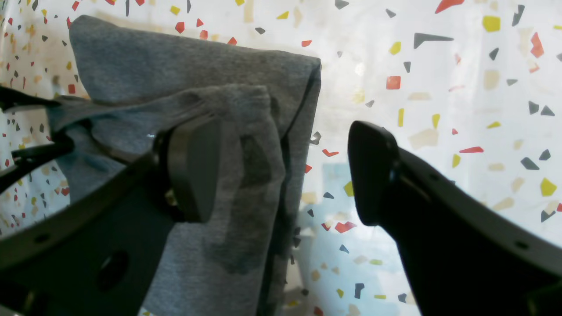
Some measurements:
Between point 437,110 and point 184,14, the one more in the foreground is point 437,110.
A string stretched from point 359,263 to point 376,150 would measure 14.9 centimetres.
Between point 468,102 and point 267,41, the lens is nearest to point 468,102.
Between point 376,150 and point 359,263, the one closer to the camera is point 376,150.
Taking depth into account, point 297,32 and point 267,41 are 2.5 centimetres apart.
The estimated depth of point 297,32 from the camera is 18.3 centimetres.
